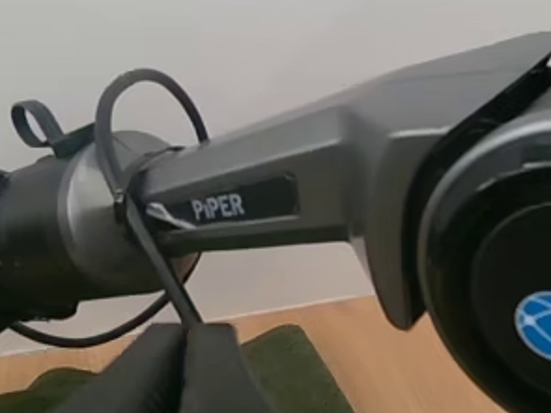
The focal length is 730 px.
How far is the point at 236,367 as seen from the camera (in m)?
0.10

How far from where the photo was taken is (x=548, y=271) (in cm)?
13.4

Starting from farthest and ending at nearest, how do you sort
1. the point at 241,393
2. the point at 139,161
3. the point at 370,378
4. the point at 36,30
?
the point at 370,378 → the point at 36,30 → the point at 139,161 → the point at 241,393

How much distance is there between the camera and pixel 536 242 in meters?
0.13

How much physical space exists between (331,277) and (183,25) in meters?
0.24

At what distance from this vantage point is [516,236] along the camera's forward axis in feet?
0.44

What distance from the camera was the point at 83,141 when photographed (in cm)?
28.7

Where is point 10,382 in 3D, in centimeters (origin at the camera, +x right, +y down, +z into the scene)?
(-19.1, 12.6, 52.7)

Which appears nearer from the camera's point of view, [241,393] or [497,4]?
[241,393]

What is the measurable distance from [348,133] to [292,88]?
1.070 feet

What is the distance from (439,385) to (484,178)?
39.2cm

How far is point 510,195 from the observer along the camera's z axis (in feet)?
0.43

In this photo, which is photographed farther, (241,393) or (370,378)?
(370,378)

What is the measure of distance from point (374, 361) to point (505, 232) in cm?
40.7

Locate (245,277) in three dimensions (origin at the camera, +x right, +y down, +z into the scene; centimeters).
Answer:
(-2.3, 5.5, 57.3)

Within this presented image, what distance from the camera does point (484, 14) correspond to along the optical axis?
51.5cm

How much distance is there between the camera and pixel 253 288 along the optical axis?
0.58 meters

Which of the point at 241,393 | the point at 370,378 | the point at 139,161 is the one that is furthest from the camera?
the point at 370,378

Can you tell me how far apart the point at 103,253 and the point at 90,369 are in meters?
0.30

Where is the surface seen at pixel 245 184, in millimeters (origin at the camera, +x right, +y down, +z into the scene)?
(-9, -7, 218)

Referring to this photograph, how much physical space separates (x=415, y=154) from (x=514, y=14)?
0.40 meters

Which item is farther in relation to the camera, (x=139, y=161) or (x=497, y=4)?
(x=497, y=4)

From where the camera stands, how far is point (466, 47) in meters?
0.52
